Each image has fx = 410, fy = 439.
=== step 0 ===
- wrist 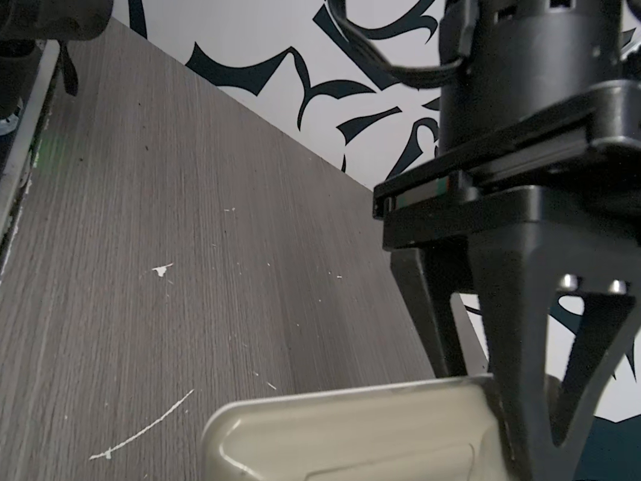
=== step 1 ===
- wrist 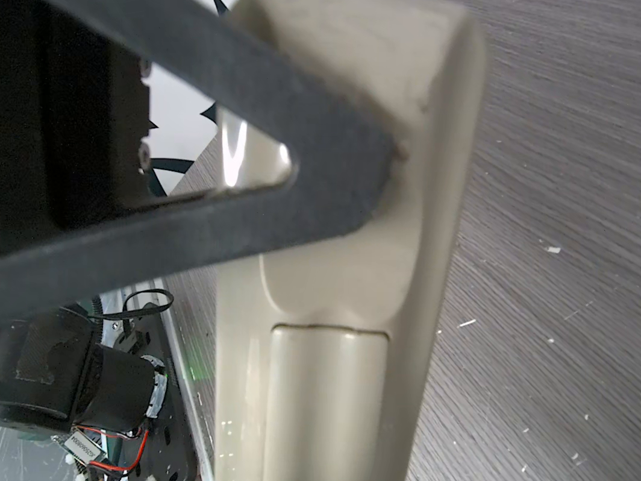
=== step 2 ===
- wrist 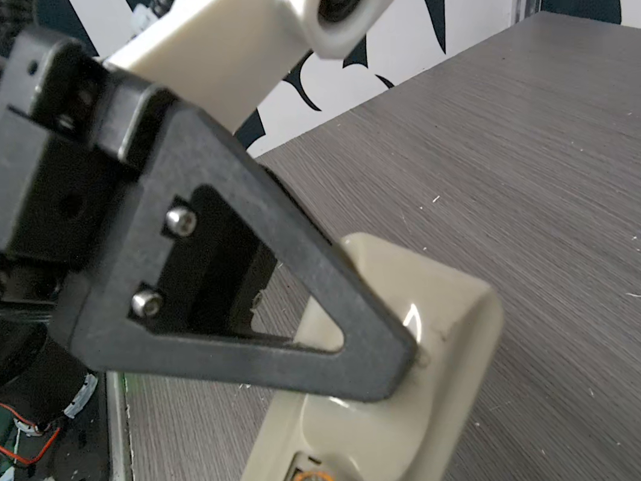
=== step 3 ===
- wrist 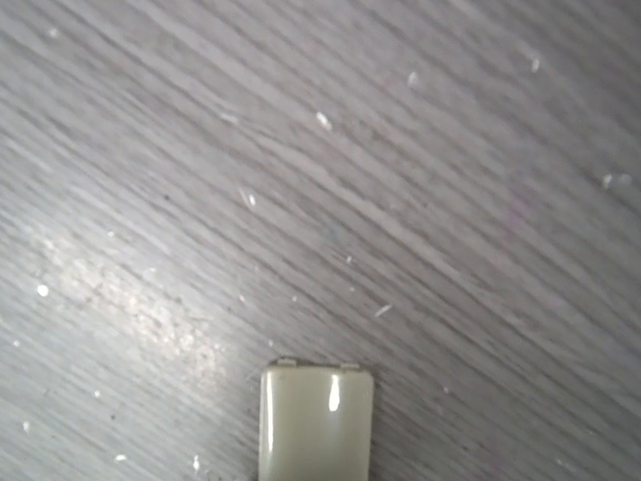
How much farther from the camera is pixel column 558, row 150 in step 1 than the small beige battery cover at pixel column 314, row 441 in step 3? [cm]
16.3
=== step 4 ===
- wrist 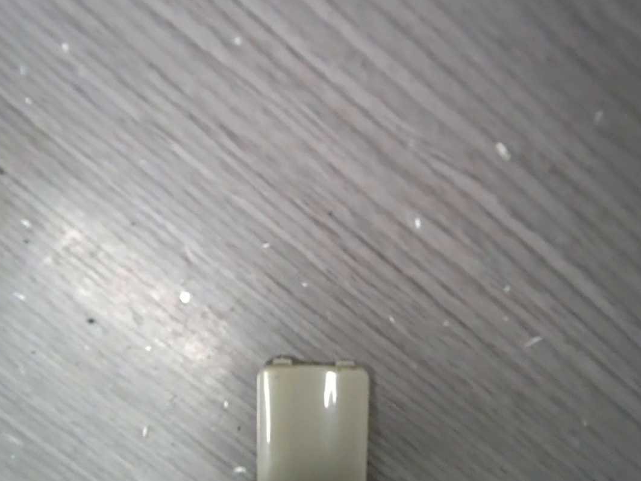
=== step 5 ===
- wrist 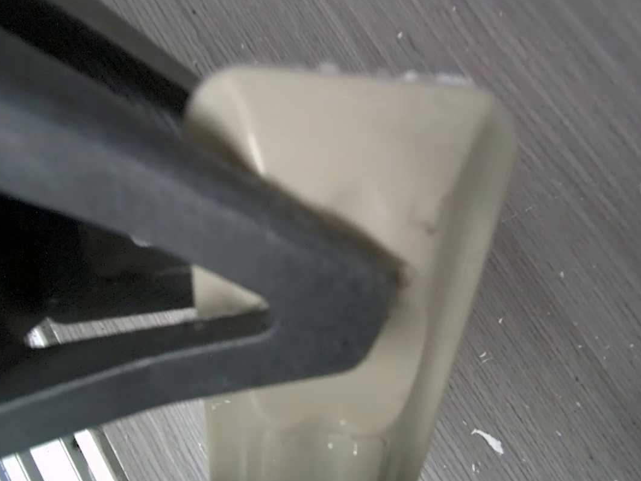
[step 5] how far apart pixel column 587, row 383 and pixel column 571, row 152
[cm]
10.0
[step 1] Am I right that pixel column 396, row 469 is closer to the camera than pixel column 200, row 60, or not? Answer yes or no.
No
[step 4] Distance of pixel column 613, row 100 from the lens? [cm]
7.7
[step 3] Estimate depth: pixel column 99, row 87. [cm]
8.0
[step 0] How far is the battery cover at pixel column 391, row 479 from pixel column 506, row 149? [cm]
8.4
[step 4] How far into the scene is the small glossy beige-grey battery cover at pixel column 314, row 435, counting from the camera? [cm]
8.2
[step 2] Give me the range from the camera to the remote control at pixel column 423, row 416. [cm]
9.5
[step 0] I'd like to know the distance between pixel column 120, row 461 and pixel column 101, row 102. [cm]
31.1
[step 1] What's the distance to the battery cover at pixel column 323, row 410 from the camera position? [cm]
7.9
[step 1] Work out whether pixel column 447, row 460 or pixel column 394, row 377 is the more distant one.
pixel column 447, row 460
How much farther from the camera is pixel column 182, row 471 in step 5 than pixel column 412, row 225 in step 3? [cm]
12.7
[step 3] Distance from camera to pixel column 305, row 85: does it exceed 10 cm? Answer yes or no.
No
